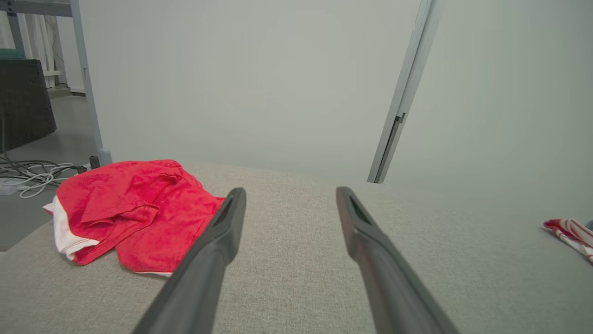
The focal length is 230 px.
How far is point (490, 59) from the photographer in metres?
0.667

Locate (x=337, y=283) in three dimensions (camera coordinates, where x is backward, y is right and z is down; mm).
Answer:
(-251, 46, 133)

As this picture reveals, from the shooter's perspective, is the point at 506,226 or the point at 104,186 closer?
the point at 104,186

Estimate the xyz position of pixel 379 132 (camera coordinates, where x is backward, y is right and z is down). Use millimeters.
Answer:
(-766, 281, -98)

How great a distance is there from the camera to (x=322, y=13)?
0.627 m

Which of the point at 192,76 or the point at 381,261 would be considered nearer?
the point at 381,261

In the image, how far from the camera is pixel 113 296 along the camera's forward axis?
20.9 centimetres

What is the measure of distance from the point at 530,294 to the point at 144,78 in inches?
37.69

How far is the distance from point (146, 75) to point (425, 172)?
3.224ft

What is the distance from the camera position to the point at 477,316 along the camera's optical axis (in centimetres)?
23.4

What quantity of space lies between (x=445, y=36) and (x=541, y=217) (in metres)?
0.531

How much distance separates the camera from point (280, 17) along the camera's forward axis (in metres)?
0.629

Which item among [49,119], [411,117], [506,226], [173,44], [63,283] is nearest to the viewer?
[63,283]

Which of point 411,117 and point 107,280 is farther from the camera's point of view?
point 411,117

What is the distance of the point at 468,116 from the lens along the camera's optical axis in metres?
0.737

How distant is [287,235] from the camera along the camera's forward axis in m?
0.309

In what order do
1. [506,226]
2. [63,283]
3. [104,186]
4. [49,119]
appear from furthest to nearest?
1. [49,119]
2. [506,226]
3. [104,186]
4. [63,283]

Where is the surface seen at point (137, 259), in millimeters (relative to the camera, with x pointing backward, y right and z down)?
(-231, -162, 100)

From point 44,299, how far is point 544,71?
1.194 meters

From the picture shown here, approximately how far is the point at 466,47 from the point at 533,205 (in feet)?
2.271

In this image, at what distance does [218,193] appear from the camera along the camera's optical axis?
15.26 inches

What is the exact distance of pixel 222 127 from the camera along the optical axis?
754mm

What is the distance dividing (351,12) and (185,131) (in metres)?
0.623
